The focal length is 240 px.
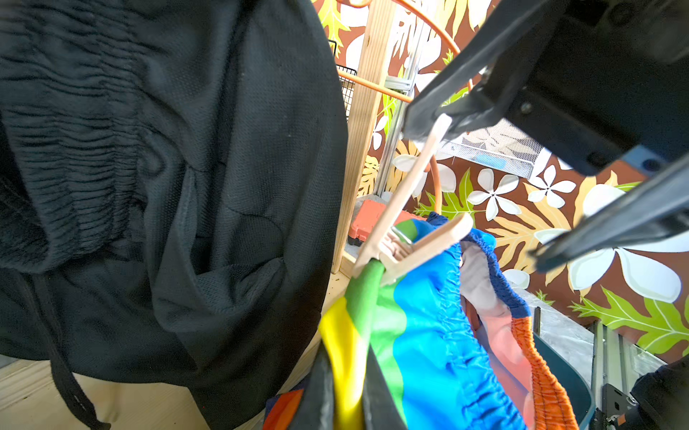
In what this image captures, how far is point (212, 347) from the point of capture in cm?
19.0

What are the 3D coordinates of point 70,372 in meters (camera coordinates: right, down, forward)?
(-0.243, 0.133, 0.215)

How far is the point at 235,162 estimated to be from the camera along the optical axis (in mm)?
130

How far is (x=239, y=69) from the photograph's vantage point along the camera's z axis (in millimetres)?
114

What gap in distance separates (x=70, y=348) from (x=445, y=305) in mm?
313

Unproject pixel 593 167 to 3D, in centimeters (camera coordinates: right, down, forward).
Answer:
(12.1, -2.0, 11.6)

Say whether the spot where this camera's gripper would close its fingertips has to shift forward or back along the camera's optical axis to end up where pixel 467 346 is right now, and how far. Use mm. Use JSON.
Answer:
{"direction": "forward", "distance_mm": 45}

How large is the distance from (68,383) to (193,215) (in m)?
0.231

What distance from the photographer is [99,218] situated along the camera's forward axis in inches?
5.75

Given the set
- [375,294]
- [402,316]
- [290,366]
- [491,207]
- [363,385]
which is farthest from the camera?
[491,207]

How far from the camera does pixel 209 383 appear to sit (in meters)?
0.237

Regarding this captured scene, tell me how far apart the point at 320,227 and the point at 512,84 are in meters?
0.127

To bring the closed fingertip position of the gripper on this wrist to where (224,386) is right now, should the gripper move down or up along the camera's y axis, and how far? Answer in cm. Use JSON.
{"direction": "down", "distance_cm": 11.4}

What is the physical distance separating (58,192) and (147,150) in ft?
0.148

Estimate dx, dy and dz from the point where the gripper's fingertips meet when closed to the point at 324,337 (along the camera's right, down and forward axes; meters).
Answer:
(-0.006, -0.011, -0.014)

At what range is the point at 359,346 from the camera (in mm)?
75

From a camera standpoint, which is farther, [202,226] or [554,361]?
[554,361]

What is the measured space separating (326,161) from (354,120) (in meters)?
0.309

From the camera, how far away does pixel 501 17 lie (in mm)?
92

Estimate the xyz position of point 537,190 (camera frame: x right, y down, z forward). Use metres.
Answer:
(0.515, -0.056, 0.640)

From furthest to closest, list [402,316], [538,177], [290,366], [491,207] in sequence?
[491,207]
[538,177]
[290,366]
[402,316]

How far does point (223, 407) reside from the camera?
251mm

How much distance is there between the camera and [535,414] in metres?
0.196

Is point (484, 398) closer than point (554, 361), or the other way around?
point (484, 398)

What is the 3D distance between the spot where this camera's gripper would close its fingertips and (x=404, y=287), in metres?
0.054

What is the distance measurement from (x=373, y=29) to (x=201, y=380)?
45.3cm

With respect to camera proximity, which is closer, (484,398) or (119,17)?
(119,17)
